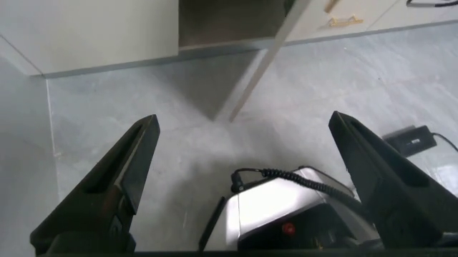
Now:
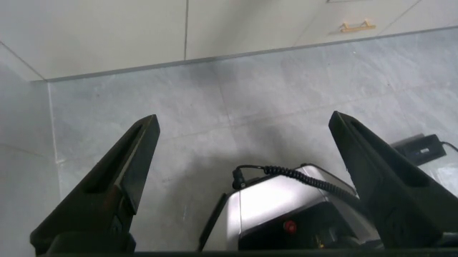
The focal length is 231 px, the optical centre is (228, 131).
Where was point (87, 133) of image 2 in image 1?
[85, 127]
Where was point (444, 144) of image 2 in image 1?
[434, 135]
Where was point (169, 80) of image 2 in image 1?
[164, 76]
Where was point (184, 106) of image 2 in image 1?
[180, 100]
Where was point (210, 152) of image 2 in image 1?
[205, 144]
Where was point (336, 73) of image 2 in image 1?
[328, 68]
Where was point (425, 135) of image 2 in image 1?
[416, 126]
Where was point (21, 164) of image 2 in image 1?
[20, 153]
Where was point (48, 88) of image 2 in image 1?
[46, 84]
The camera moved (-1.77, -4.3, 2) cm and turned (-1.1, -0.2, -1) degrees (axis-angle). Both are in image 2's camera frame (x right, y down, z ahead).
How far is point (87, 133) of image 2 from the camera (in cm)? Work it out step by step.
Match in image 1: (85, 127)
Lens distortion: small
Without the rotation = (85, 127) rotated by (1.1, 0.2, 1) degrees = (86, 120)
Disparity in y = 120 - 133 = -13 px
Pixels from centre = 120 - 131 = -11 px
Depth = (focal length * move down - pixels from centre * move ahead) / disparity = (231 * (-4.3) - (-11) * 2) / (-13) = (-993.3 - (-22)) / (-13) = -971.3 / (-13) = 74.7 cm
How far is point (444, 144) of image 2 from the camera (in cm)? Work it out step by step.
Match in image 1: (434, 135)
Lens distortion: too large to triangulate
Estimated depth: about 97.7 cm
